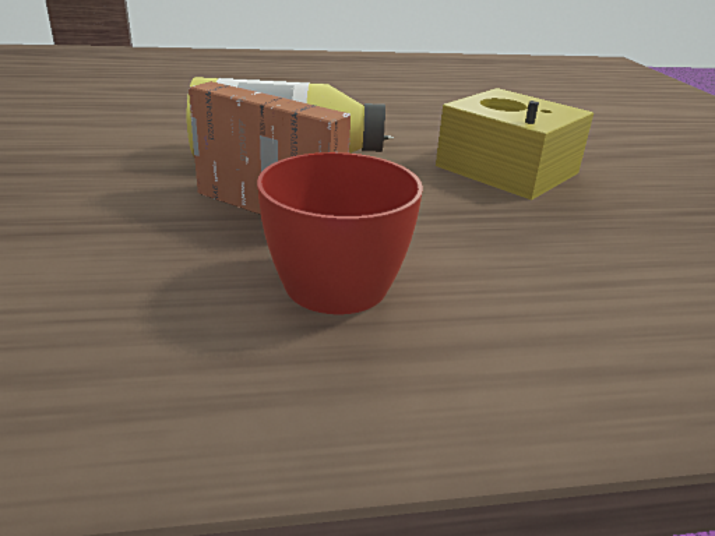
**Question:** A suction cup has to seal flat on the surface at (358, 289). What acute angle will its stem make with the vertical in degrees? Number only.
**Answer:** 74

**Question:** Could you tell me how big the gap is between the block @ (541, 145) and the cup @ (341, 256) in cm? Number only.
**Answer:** 12

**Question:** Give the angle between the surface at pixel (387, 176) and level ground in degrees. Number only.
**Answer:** 87

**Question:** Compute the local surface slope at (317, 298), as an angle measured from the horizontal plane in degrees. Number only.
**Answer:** 71

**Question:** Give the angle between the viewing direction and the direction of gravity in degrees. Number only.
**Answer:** 59

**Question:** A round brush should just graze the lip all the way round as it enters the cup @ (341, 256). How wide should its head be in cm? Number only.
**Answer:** 6

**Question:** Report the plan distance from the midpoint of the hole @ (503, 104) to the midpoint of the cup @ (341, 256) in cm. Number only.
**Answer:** 19

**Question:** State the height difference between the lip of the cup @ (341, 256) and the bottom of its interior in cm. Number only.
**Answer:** 4

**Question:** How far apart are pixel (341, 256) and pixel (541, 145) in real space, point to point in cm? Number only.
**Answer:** 18

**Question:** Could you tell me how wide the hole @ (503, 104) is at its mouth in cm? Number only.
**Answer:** 3

